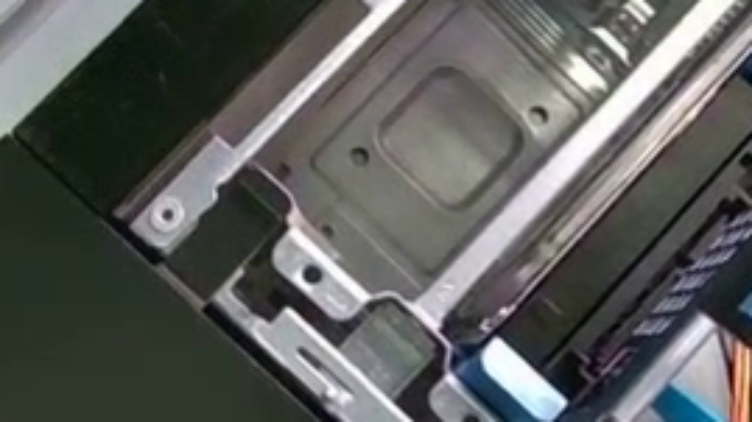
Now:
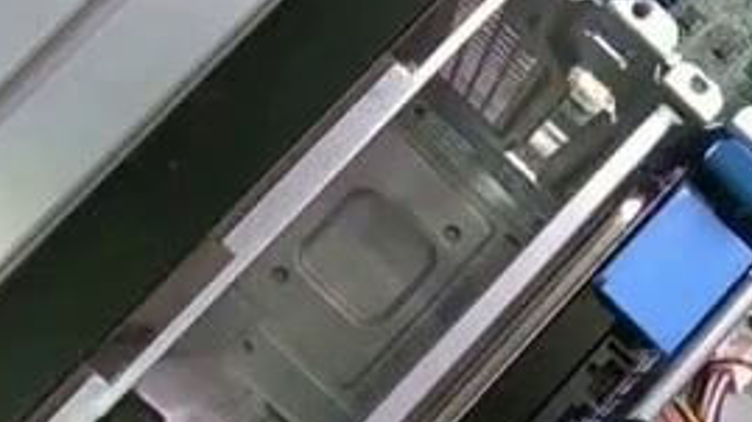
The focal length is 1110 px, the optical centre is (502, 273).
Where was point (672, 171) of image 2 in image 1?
out of view
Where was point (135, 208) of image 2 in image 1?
out of view
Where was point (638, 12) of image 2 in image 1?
out of view
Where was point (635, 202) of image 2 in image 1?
out of view
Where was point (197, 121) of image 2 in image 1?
out of view
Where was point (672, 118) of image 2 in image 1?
out of view
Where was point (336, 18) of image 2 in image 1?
out of view
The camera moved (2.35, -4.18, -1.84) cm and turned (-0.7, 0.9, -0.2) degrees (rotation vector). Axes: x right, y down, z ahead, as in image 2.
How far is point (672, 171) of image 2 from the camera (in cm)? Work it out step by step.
In image 1: out of view, so can't triangulate
Estimated depth ≈ 22.9 cm
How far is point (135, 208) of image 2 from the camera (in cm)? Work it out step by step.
In image 1: out of view, so can't triangulate
Estimated depth ≈ 18.9 cm
